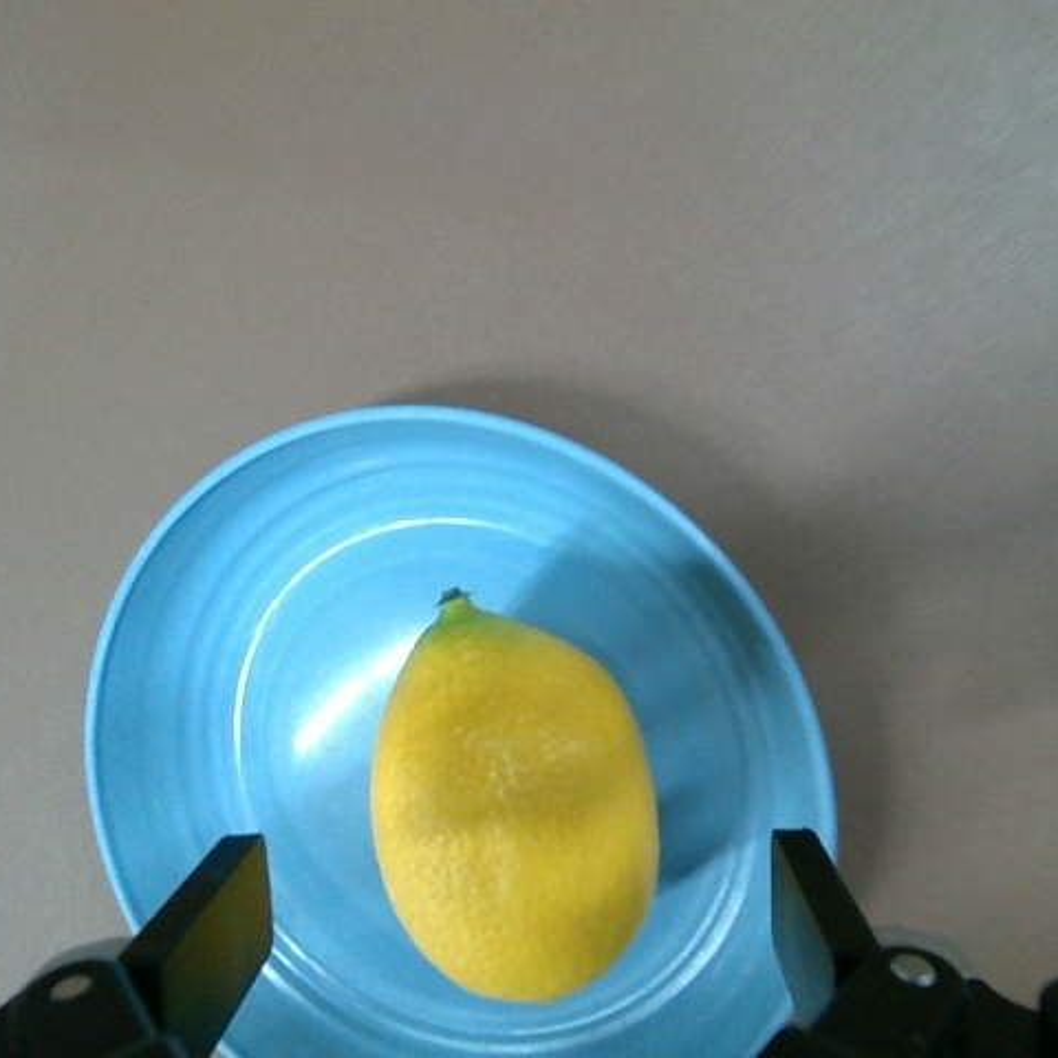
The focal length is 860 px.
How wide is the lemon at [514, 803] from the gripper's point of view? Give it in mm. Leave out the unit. 64
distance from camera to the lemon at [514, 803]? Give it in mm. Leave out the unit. 164
